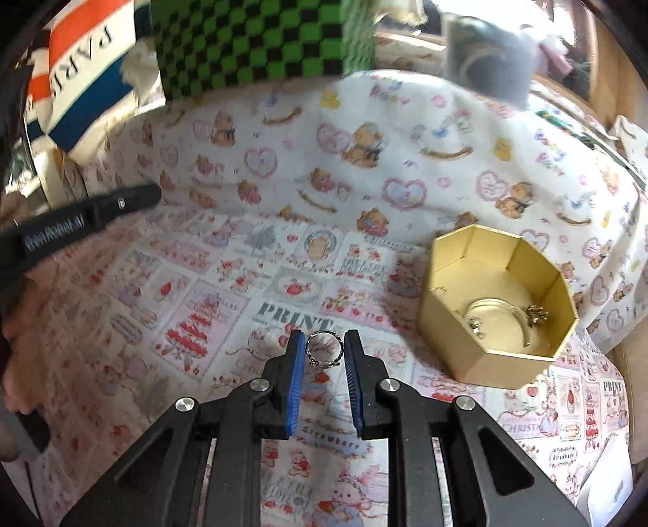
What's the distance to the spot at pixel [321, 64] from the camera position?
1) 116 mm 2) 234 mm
1) 116 mm
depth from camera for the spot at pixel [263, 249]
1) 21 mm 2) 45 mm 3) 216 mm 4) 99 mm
3) 216 mm
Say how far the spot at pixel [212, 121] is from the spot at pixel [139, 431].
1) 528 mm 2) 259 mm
2) 259 mm
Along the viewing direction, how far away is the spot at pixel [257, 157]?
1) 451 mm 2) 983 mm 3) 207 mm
3) 207 mm
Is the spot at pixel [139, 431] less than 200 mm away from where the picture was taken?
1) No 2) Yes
2) Yes
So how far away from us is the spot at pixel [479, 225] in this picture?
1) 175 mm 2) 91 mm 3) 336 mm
1) 175 mm
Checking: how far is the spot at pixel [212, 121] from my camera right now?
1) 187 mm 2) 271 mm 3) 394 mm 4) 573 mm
1) 187 mm
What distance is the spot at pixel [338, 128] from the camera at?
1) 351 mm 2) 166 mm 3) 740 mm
2) 166 mm
